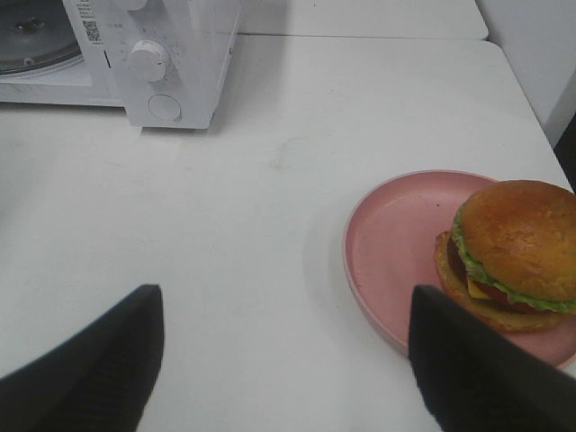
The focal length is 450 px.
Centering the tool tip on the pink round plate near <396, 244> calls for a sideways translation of 107 mm to the right.
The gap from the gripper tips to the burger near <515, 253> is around 251 mm.
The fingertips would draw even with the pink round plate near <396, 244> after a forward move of 274 mm.
